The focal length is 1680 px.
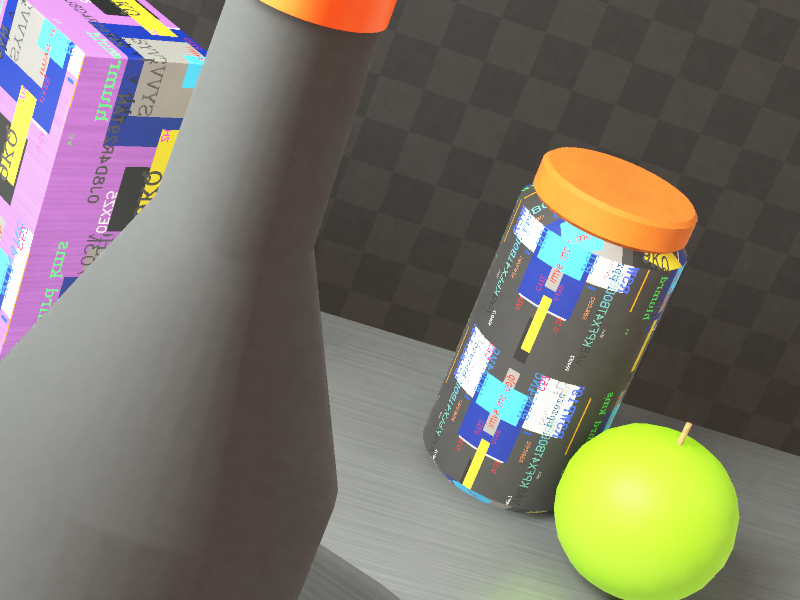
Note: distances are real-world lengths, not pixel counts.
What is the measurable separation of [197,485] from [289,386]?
1.02 inches

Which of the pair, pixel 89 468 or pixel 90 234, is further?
pixel 90 234

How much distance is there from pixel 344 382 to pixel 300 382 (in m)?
0.48

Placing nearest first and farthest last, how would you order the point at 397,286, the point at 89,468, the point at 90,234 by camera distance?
the point at 89,468, the point at 90,234, the point at 397,286

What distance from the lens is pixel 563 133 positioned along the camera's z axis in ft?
2.90

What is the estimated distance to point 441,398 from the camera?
29.62 inches

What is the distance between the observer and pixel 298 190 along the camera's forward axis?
1.011 feet

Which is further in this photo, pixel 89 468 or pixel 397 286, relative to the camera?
pixel 397 286

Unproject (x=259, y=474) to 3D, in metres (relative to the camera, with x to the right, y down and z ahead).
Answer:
(-0.027, 0.033, 0.319)

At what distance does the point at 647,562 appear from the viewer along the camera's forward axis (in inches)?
26.62

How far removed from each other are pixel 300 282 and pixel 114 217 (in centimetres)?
35.7

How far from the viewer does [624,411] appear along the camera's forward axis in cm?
87.6

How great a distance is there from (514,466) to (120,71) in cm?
24.3

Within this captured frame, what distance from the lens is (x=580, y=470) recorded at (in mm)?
695

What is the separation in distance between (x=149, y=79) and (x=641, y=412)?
360 mm

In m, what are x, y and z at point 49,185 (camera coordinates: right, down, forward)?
(-0.133, -0.043, 0.635)

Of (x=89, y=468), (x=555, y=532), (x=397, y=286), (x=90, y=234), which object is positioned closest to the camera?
(x=89, y=468)

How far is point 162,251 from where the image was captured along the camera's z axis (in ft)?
1.03

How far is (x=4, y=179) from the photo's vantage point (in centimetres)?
65.8

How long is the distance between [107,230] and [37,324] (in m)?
0.34

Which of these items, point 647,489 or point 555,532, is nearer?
point 647,489

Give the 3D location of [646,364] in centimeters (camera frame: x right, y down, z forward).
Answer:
(13.9, 3.6, 94.6)

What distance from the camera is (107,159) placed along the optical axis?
2.118 ft
